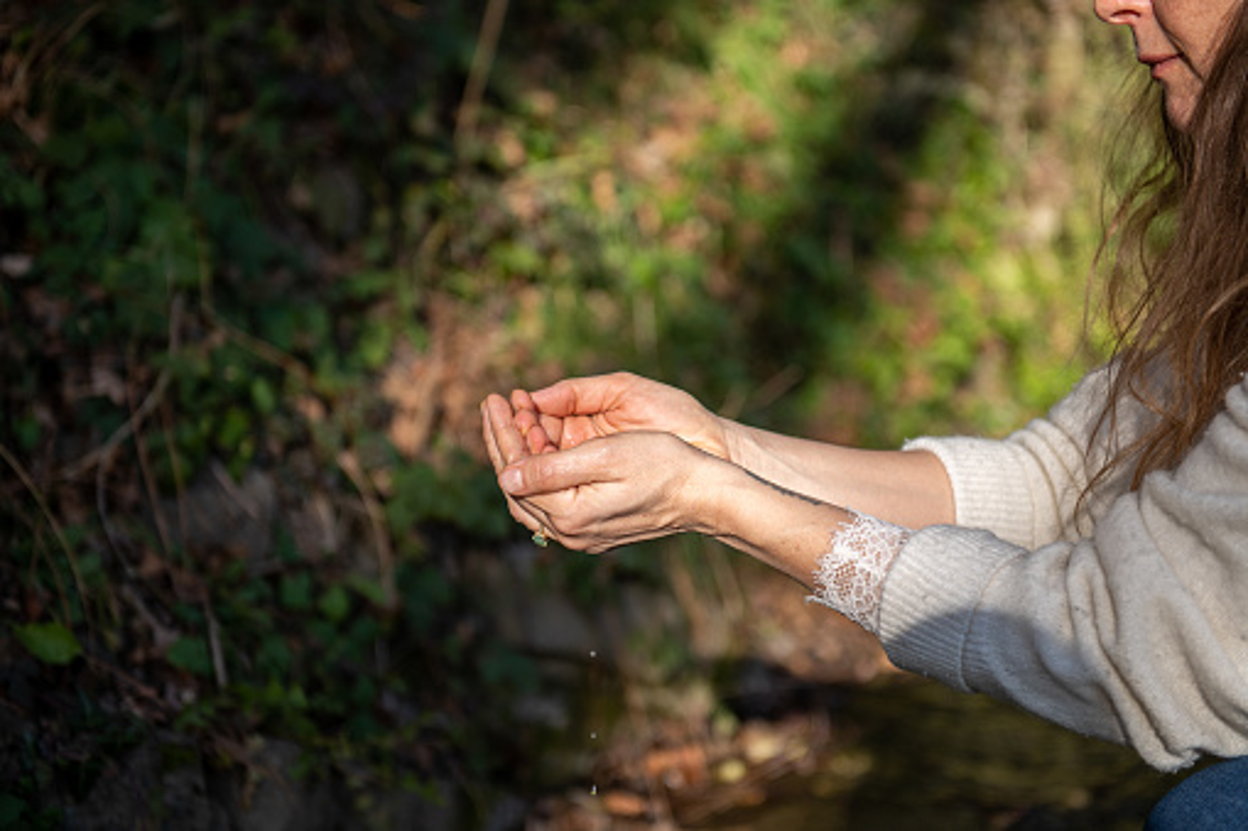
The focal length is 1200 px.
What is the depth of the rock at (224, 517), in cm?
299.5
